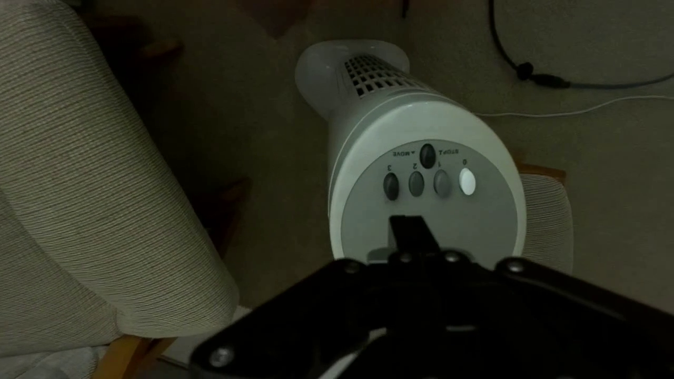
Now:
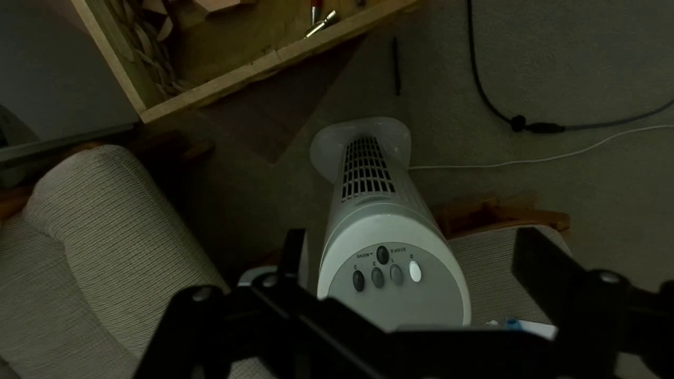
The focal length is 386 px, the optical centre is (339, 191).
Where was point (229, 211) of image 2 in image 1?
[193, 128]
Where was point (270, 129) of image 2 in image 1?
out of view
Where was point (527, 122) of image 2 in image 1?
[534, 71]
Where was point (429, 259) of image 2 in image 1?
[487, 168]
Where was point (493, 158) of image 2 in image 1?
[491, 107]
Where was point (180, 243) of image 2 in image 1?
[135, 142]
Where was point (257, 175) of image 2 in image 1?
[230, 89]
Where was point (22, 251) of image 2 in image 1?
out of view
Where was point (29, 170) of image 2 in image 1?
out of view
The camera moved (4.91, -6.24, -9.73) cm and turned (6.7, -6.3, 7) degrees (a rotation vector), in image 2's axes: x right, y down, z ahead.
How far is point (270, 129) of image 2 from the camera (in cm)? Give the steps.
Same point in image 1: out of view, so can't triangulate
Depth by eye ≈ 48.3 cm
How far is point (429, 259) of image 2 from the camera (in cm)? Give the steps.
Same point in image 1: (487, 168)
Lens distortion: small
With the camera's turn undone = (487, 168) rotated by (-6.7, 6.3, -7) degrees = (536, 192)
Disparity in x = 536 − 429 = 107 px
Pixels from centre = 536 − 339 = 197 px
Depth = (focal length × move right − pixels from centre × move ahead) / disparity = (386 × 4.91 − 197 × (-9.73)) / 107 = (1895.26 − (-1916.81)) / 107 = 3812.07 / 107 = 35.6 cm
